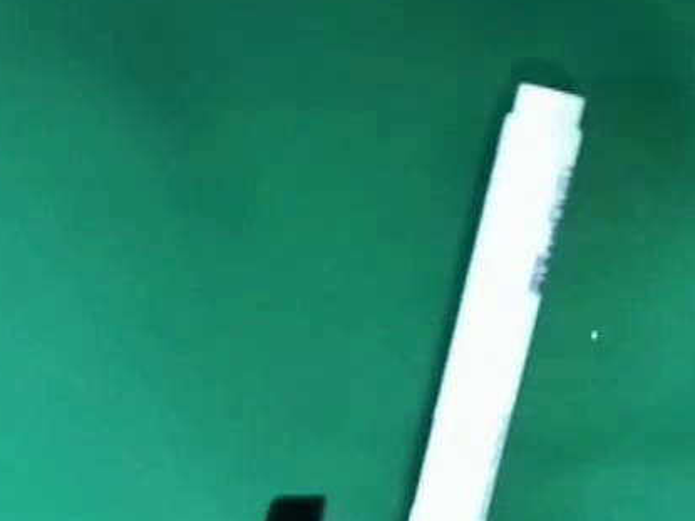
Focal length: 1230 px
pixel <399, 416> depth value: 0.256 m
spatial distance pixel <513, 124> to pixel <307, 128>: 0.040 m
viewer distance to pixel <518, 138>: 0.240 m
pixel <548, 59> distance to camera: 0.245 m
3D distance between pixel <173, 518> and pixel <548, 59>: 0.122 m
